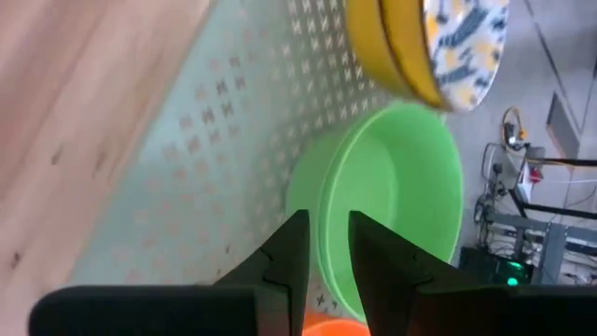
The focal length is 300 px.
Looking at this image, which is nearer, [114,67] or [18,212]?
[18,212]

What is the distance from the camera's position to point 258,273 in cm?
6.2

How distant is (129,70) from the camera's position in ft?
0.794

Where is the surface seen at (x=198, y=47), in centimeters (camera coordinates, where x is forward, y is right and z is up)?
(14.3, -4.8, 5.9)

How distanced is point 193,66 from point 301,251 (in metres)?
0.109

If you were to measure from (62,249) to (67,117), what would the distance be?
0.325 feet

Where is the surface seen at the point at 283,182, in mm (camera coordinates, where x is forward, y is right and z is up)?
(178, -9, -7)

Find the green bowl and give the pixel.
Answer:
(392,205)

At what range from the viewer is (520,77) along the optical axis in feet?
9.759

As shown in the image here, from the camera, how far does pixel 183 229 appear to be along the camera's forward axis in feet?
0.474

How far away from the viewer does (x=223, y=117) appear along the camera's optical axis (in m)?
0.153

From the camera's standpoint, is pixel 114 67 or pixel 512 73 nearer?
pixel 114 67

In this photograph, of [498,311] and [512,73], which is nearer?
[498,311]

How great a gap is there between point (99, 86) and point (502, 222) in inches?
128.96

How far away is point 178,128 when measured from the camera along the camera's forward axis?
140mm

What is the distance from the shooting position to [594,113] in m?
3.685

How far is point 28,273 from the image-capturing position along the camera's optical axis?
21.4 centimetres

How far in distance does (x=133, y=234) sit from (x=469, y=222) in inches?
124.41
